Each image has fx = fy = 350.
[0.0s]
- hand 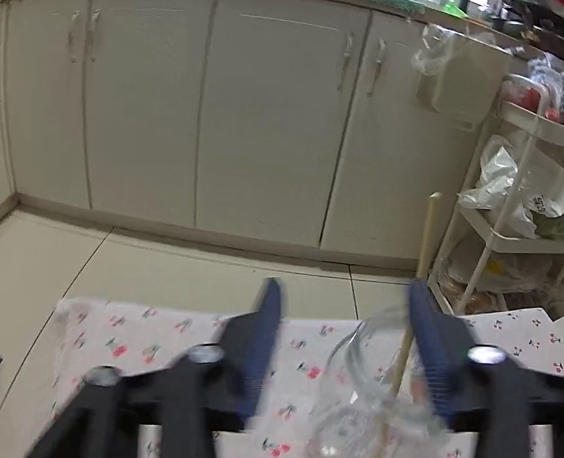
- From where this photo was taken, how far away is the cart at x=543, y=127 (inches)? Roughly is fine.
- Roughly 21 in.
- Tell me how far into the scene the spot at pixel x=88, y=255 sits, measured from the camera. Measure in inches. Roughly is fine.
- Roughly 38 in.
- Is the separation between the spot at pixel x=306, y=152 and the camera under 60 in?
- Yes.
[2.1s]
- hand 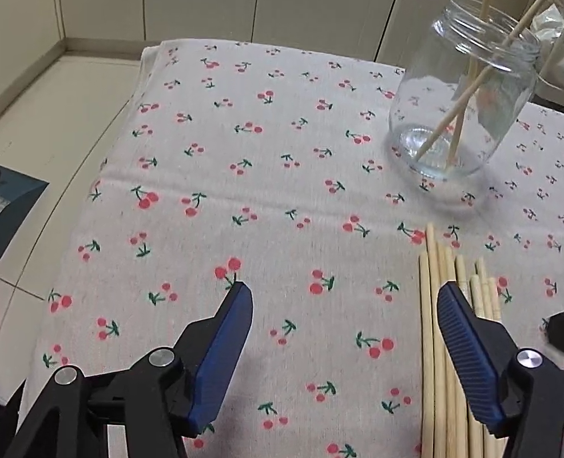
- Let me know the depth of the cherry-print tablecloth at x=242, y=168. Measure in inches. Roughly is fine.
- Roughly 9 in.
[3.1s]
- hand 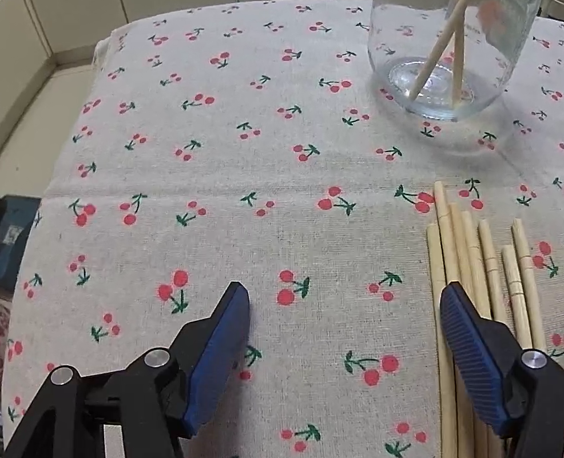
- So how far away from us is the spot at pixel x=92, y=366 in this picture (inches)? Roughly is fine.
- Roughly 5 in.
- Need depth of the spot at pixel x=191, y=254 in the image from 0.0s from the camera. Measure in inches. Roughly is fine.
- Roughly 42 in.
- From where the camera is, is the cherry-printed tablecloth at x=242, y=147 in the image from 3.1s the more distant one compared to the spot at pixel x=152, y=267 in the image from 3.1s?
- Yes.
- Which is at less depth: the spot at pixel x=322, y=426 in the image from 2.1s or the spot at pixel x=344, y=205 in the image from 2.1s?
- The spot at pixel x=322, y=426 in the image from 2.1s.
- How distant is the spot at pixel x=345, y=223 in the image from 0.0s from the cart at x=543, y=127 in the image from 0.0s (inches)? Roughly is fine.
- Roughly 24 in.
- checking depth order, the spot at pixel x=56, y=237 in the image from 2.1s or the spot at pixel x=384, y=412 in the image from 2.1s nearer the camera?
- The spot at pixel x=384, y=412 in the image from 2.1s.
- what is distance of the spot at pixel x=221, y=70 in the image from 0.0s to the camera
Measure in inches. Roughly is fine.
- Roughly 31 in.
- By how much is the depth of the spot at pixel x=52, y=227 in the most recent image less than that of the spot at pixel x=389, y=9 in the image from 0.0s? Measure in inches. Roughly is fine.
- 20 in.
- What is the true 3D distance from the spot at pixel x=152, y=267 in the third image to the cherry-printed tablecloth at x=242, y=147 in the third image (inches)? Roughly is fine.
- Roughly 3 in.
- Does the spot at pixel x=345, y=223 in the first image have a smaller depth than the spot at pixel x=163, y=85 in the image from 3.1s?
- No.
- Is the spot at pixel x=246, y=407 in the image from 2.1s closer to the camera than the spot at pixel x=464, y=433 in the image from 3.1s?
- No.
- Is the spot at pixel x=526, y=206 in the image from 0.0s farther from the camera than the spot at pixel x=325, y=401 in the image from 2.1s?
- Yes.
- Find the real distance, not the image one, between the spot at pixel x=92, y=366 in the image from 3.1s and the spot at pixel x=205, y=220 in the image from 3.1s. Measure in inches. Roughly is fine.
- Roughly 3 in.
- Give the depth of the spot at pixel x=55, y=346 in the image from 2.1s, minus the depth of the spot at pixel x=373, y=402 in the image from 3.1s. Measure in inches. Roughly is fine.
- 1 in.
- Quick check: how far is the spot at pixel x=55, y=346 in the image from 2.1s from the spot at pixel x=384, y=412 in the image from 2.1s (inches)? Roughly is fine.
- Roughly 6 in.
